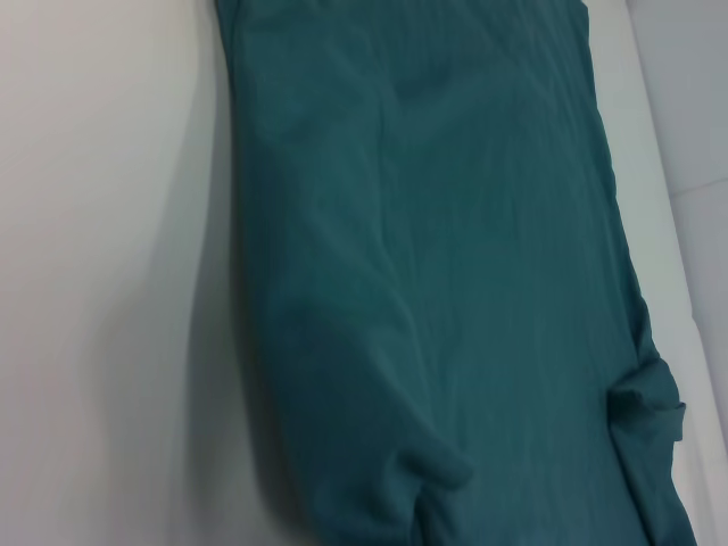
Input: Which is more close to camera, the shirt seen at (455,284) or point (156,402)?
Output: Point (156,402) is nearer the lens.
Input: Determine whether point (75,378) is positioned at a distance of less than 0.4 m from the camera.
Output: yes
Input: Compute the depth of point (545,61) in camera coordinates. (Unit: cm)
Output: 61.0 cm or so.
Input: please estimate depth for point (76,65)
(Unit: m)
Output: It's about 0.183 m away.
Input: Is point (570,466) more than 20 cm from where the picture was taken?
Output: yes
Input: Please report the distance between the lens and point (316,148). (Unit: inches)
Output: Approximately 10.0 in.
